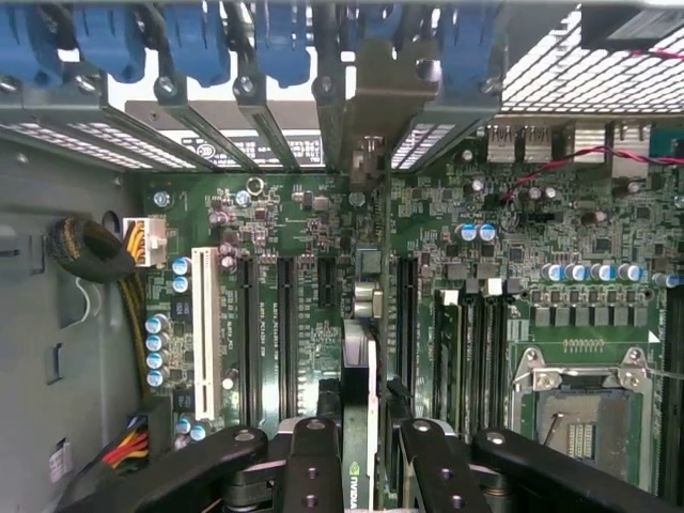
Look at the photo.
<question>Compared to the spot at pixel [592, 73], how much farther from the lens is the spot at pixel [299, 327]?</question>
<answer>roughly 8.6 cm</answer>
<question>Compared to the spot at pixel [371, 62], how much farther from the lens is the spot at pixel [222, 398]?</question>
<answer>roughly 11.5 cm</answer>
<question>Compared to the spot at pixel [169, 118], how much farther from the lens is the spot at pixel [566, 363]?</question>
<answer>roughly 9.7 cm</answer>
<question>what is distance of the spot at pixel [661, 373] to the camera</question>
<answer>roughly 22.1 cm</answer>
